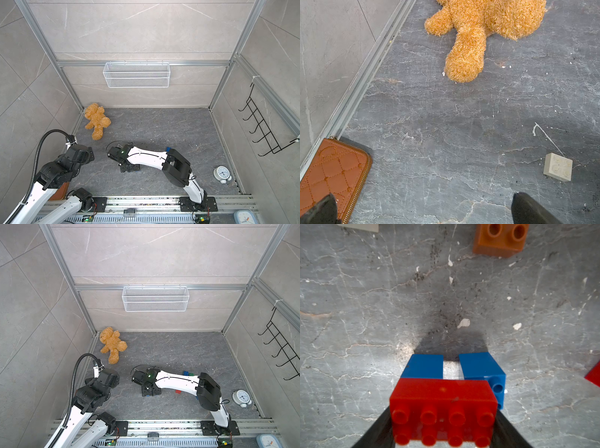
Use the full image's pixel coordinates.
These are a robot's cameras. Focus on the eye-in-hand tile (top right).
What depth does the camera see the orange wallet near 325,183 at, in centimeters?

The depth is 27.1 cm.

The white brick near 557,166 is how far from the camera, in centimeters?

The camera is 31.0 cm from the white brick near 557,166.

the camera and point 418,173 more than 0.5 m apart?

no

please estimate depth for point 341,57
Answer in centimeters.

I'd say 37.3 cm.

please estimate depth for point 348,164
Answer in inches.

Somewhere near 11.2 in.

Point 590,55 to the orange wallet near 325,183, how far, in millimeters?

It comes to 564 mm.

